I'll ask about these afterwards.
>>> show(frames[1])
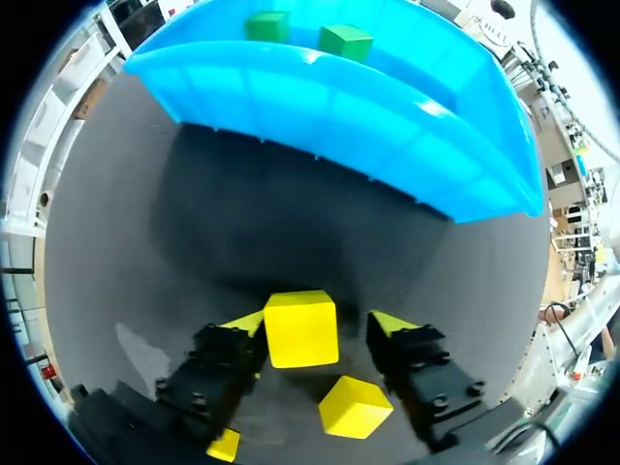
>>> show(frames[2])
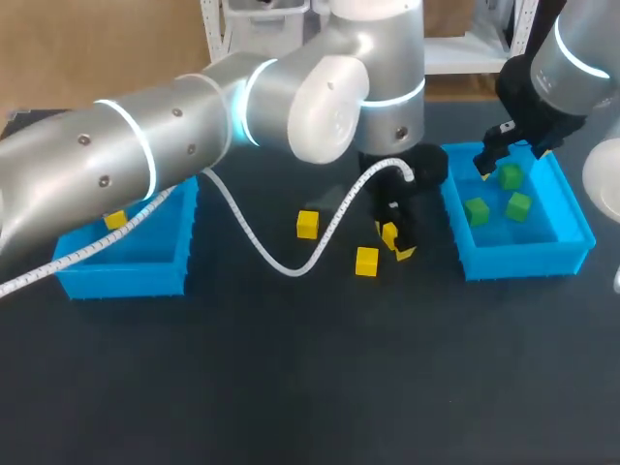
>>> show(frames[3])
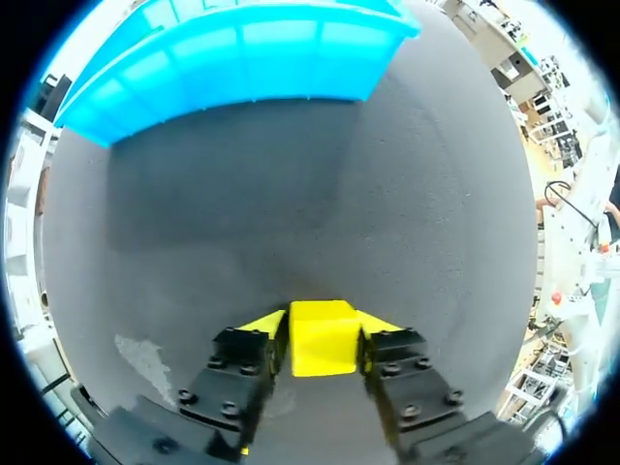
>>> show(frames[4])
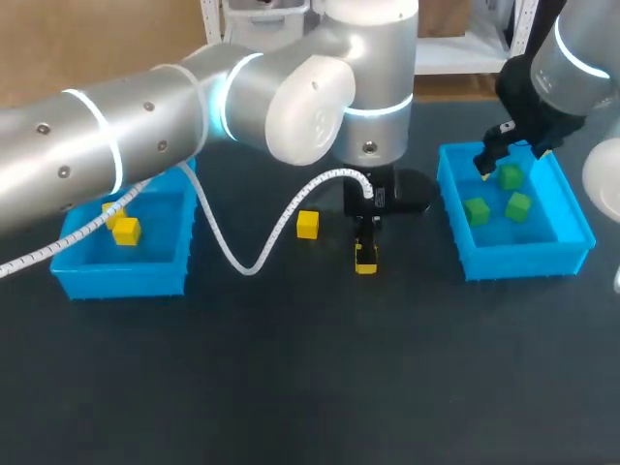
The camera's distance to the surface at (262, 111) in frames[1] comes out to 8.0 cm.
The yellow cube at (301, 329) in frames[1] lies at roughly 7.8 cm from the camera.
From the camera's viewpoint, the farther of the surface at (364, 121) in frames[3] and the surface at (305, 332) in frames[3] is the surface at (364, 121) in frames[3].
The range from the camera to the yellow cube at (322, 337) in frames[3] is 7.7 cm.
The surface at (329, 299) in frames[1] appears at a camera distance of 8.5 cm.
